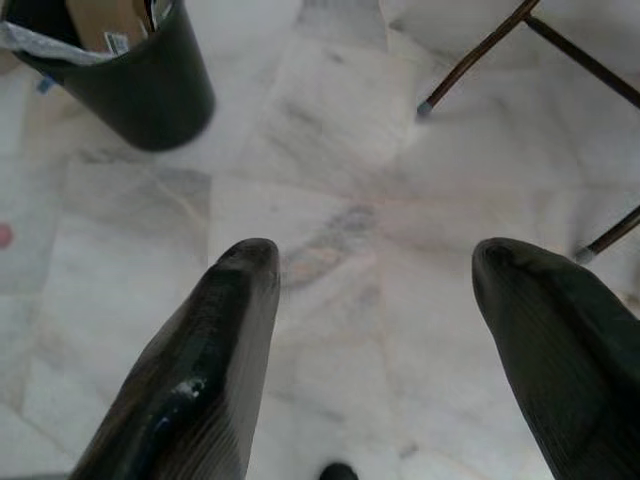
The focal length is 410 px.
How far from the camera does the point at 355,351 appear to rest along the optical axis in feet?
2.252

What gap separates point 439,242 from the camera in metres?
0.750

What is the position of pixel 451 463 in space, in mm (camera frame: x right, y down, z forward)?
(209, 354, 627)

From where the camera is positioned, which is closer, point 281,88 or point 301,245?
point 301,245

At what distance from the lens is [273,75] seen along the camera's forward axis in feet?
2.957

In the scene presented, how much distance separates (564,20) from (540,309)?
1.071m

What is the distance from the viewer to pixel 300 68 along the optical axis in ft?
2.951

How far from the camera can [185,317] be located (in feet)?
0.203

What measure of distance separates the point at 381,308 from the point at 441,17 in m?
0.669

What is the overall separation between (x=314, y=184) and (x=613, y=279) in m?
0.572

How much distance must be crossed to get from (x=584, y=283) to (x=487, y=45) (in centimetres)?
87.0

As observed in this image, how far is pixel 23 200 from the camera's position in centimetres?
87.1

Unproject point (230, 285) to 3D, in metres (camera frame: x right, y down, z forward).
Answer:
(-0.014, 0.008, 0.068)

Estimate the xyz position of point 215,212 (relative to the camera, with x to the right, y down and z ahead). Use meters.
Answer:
(-0.203, -0.045, 0.820)

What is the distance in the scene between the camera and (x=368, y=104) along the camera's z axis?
0.858 metres

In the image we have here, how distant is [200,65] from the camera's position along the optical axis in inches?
31.33

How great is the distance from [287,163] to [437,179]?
0.990 feet

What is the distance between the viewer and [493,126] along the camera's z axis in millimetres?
842

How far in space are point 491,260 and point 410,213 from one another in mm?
700

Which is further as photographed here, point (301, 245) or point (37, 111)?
point (37, 111)
